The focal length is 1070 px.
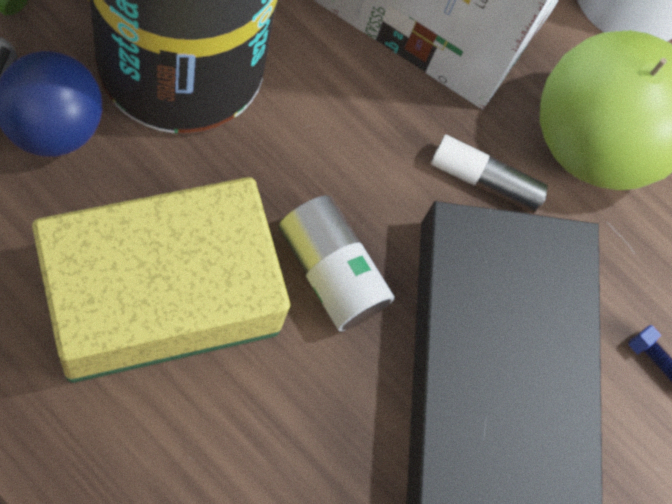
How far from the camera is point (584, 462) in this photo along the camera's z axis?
0.411 m

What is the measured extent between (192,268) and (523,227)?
5.47 inches

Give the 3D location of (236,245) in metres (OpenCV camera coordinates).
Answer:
(-0.038, -0.002, 0.406)

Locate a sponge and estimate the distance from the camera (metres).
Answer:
(160, 278), 0.397 metres

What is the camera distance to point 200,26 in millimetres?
380

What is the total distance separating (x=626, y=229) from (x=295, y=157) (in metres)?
0.150

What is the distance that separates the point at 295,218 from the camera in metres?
0.430

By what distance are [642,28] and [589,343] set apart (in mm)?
164

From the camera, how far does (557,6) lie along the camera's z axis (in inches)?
20.30

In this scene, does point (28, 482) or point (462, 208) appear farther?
point (462, 208)

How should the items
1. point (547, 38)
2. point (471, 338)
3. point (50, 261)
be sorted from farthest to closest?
point (547, 38)
point (471, 338)
point (50, 261)

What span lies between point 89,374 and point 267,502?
8.5 centimetres

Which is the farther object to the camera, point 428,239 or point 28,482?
point 428,239

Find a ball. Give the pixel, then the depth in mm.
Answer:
(48, 103), 411 mm

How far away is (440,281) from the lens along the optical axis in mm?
428

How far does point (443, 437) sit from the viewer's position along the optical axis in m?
0.406

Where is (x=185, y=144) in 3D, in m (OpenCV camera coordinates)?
(-0.065, -0.046, 0.459)

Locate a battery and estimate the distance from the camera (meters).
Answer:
(490, 174), 0.462 meters

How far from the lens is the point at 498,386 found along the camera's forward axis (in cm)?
41.7

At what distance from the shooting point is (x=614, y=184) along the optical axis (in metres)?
0.454
